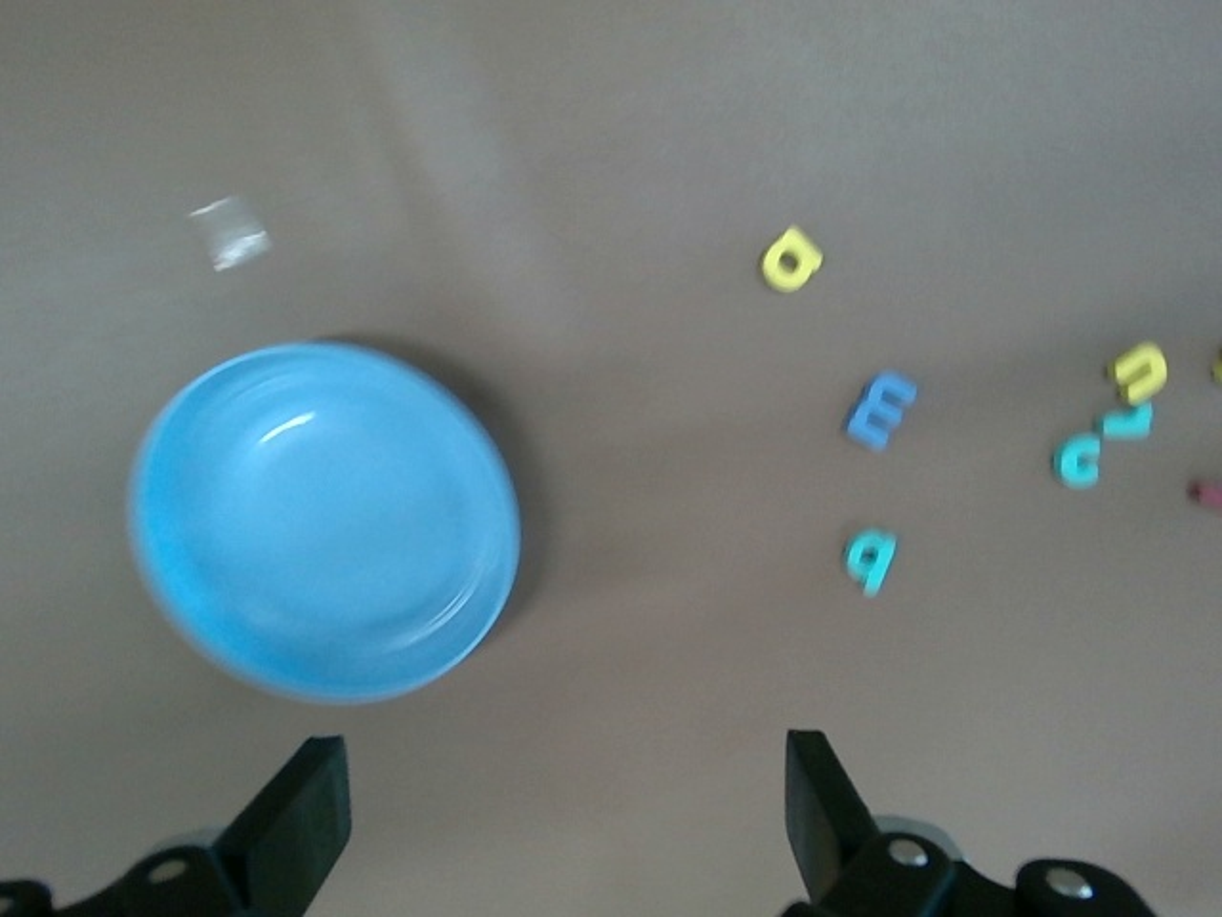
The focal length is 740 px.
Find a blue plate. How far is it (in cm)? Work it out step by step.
Location: (325, 507)
Edge pixels: (150, 434), (498, 608)
Apparent size = sqrt((498 - 150)^2 + (608 - 434)^2) = 389 px
Physical size: about 19.7 cm
Distance = focal length * physical size / apparent size = 740 * 19.7 / 389 = 37.5 cm
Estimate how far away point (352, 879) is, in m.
0.48
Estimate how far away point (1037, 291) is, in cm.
38.0
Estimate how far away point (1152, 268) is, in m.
0.38
